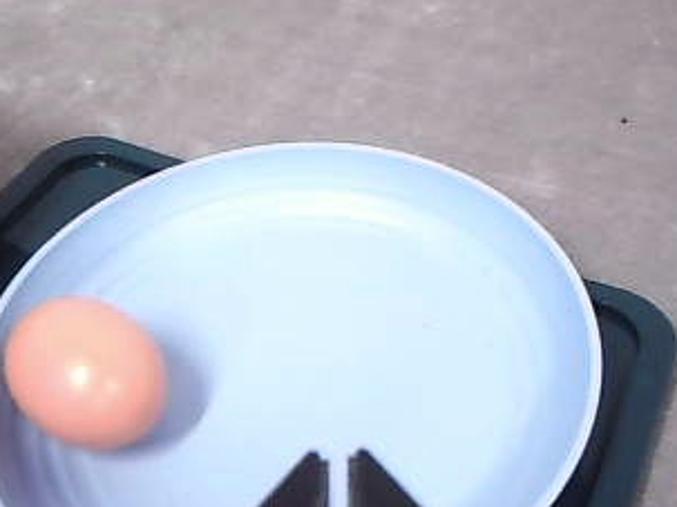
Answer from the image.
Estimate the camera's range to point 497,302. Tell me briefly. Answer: 355 mm.
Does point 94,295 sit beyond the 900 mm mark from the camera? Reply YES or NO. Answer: NO
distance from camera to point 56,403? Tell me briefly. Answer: Maybe 296 mm.
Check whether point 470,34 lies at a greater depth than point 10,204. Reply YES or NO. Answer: YES
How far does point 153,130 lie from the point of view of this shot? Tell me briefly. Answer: The camera is 454 mm from point 153,130.
